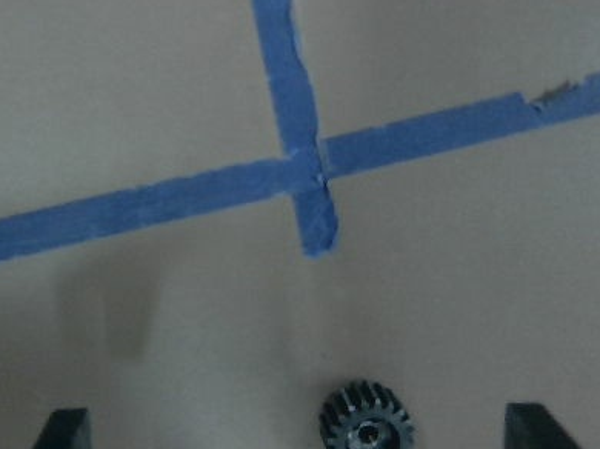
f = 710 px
(1) Left or right: where is the bearing gear located at (370, 429) relative to the jaws?
Solution: The side of the gripper that the bearing gear located at (370, 429) is on is the right.
(2) vertical offset of the bearing gear located at (370, 429) from the tool axis in the gripper's frame? Roughly is fine.
Solution: To bring the jaws onto the bearing gear located at (370, 429) vertically in the wrist view, the gripper should travel 1 centimetre down.
